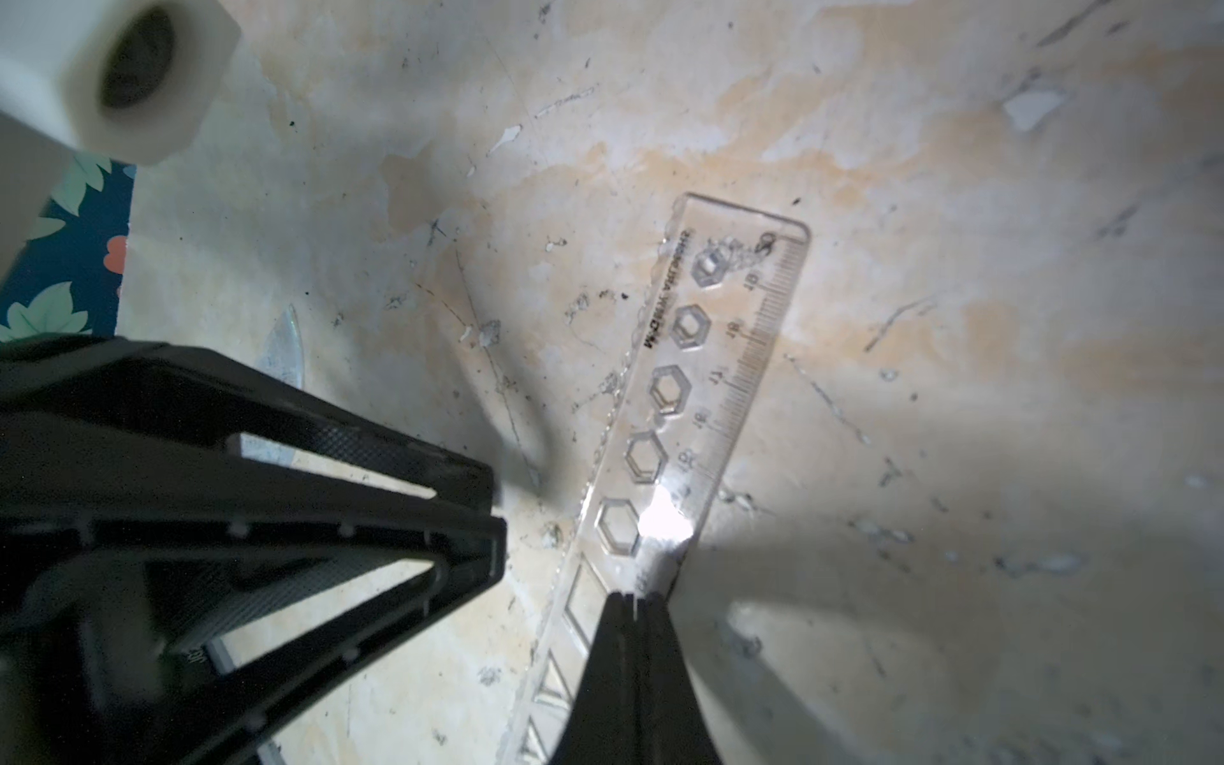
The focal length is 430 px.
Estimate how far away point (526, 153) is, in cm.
12.4
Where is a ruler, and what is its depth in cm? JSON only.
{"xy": [733, 253], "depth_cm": 9.4}
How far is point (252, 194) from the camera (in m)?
0.215
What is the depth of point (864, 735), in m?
0.082
